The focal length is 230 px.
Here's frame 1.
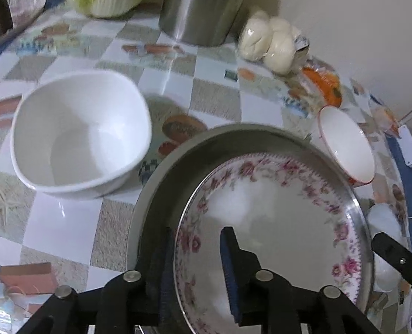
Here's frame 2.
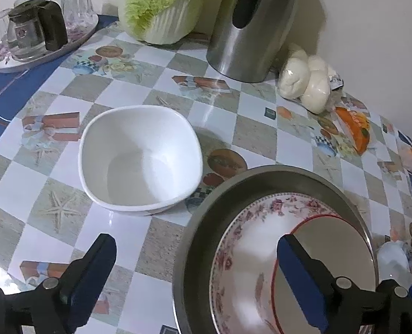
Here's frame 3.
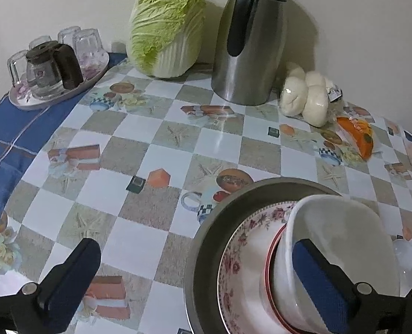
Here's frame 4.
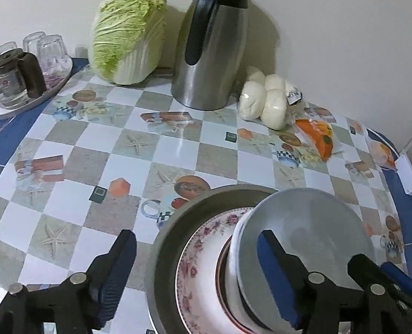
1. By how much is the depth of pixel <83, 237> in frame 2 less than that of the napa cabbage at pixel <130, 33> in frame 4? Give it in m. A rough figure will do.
0.13 metres.
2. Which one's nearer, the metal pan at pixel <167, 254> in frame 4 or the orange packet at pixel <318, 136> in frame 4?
The metal pan.
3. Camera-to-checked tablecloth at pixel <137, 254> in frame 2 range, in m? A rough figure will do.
0.20 metres.
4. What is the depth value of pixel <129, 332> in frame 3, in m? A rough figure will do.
0.18 metres.
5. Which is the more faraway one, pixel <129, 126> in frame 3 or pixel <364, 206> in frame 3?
Pixel <129, 126> in frame 3.
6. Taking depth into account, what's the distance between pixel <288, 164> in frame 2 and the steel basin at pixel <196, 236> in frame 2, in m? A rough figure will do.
0.19 metres.
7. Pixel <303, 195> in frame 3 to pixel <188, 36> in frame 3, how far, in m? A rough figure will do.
0.33 metres.
